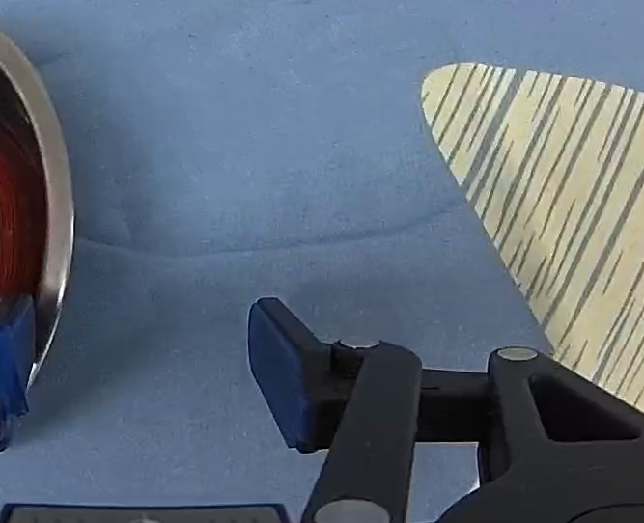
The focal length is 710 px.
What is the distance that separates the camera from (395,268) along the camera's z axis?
19.8cm

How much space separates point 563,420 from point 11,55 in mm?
138

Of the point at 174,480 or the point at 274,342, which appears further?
the point at 174,480

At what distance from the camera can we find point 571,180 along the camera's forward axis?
19.3 cm

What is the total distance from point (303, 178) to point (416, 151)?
33 millimetres

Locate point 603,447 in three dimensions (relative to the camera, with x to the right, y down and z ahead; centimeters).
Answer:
(3.2, 2.2, 7.5)

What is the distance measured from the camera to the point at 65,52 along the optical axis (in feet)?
0.715

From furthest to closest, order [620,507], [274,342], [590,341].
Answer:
[590,341]
[274,342]
[620,507]

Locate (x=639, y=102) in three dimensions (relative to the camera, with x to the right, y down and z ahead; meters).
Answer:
(0.094, -0.041, 0.191)

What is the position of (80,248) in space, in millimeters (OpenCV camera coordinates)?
(-73, -3, 211)

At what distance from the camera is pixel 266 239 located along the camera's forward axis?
0.203 meters

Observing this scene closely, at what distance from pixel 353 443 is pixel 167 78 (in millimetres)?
163

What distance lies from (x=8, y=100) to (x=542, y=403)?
129 mm

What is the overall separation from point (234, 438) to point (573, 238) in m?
0.108

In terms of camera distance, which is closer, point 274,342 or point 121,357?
point 274,342

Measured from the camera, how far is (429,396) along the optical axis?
0.098 meters

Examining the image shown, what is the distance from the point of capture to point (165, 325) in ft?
0.673

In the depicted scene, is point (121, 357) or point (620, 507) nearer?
point (620, 507)

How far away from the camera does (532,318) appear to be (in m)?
0.191

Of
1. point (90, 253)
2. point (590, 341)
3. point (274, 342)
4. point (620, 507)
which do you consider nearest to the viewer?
point (620, 507)

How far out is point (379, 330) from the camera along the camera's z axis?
0.197m

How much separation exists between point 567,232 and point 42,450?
16.7cm

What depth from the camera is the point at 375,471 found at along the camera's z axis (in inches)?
2.85
